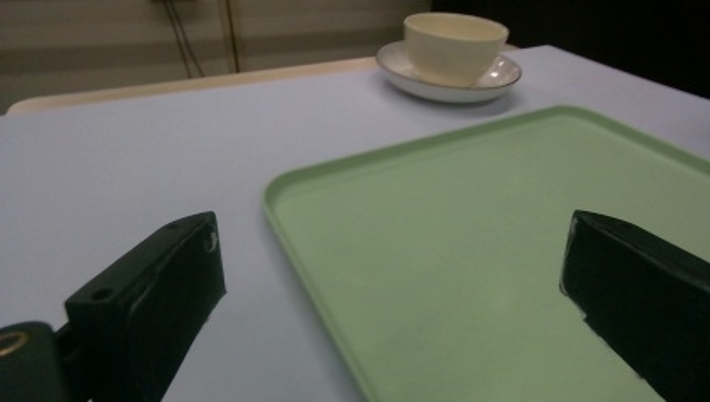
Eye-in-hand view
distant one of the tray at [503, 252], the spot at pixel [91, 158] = spot at pixel [91, 158]
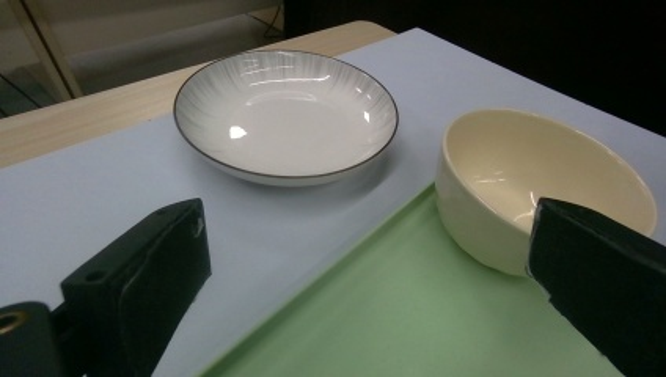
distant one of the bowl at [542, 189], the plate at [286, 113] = plate
